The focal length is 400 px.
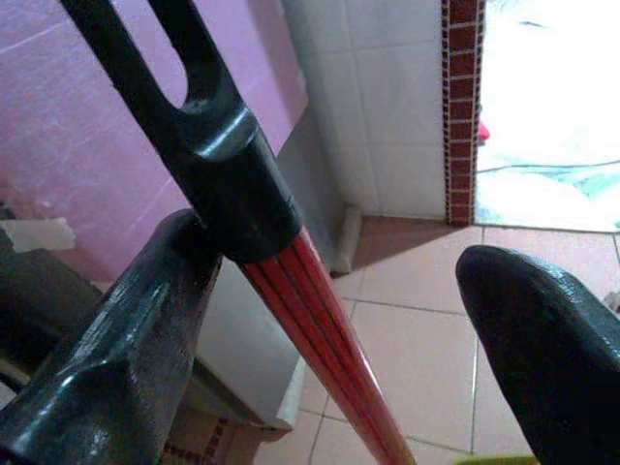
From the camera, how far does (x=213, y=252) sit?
3.60 inches

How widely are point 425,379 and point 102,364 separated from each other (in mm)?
868

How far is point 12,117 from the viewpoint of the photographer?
31.9 centimetres

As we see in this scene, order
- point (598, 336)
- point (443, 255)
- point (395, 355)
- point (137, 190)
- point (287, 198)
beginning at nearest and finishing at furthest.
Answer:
point (598, 336) → point (287, 198) → point (137, 190) → point (395, 355) → point (443, 255)

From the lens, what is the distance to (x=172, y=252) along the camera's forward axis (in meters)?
0.078

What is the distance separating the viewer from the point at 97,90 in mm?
384

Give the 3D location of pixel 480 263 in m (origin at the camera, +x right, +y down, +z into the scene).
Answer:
(0.039, 0.008, 0.092)

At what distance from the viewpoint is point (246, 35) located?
23.96 inches

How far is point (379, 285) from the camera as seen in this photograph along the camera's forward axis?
3.274ft

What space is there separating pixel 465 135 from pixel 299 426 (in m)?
0.732

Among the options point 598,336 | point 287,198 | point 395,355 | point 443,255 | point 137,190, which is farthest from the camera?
point 443,255

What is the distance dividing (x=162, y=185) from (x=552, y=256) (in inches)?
35.01

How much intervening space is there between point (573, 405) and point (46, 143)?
40.7 centimetres

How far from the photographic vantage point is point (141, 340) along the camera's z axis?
0.197 ft

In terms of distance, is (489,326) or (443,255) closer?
(489,326)

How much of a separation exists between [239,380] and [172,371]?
633mm

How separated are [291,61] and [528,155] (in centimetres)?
80.9

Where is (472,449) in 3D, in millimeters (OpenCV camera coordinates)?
(295, 407, 730)

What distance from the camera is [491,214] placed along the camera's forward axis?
41.60 inches

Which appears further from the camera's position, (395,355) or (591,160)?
(591,160)

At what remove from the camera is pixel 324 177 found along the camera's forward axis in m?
0.932

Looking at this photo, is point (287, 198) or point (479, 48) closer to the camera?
point (287, 198)

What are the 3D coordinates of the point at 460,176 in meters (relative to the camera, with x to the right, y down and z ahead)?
(0.358, -0.132, 0.960)
